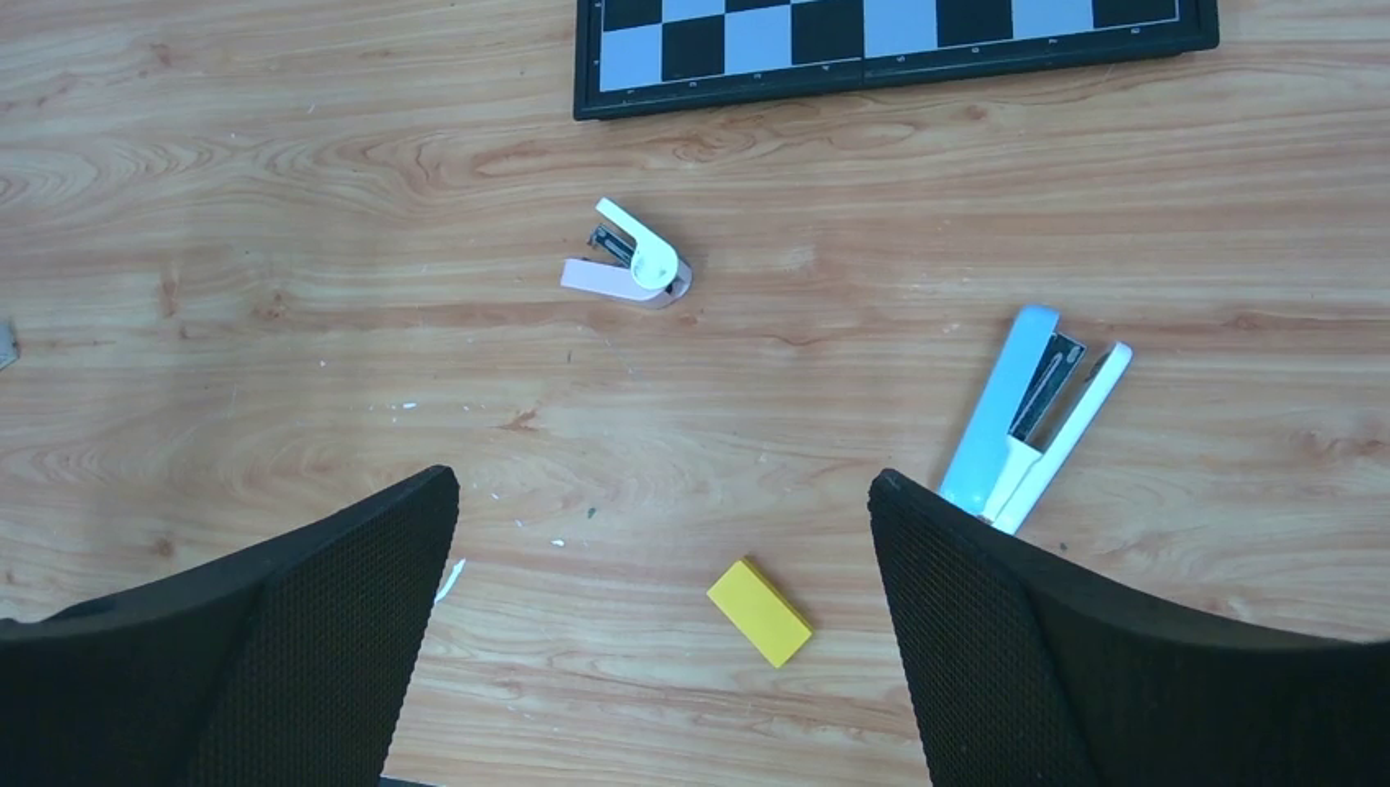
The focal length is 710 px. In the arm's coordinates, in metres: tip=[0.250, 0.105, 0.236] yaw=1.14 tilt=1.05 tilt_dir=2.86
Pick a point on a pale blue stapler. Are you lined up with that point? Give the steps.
Pale blue stapler: at (1033, 418)
Going straight down, the gripper lands at: (789, 497)
Gap right in the picture: about 0.113 m
Gap up in the picture: about 0.034 m
Picture right, in the arm's axes = (cos(yaw), sin(yaw)) = (cos(1.14), sin(1.14)) = (0.418, 0.909)
Picture up, in the arm's axes = (-sin(yaw), cos(yaw)) = (-0.909, 0.418)
Move = gap right * picture right + gap up * picture up = 0.113 * (0.418, 0.909) + 0.034 * (-0.909, 0.418) = (0.016, 0.117) m
Target = tip + move = (0.250, 0.105) + (0.016, 0.117) = (0.266, 0.222) m
Length of the move = sqrt(0.016^2 + 0.117^2) = 0.118 m
Lined up (within 0.02 m)? 0.118 >= 0.02, so no
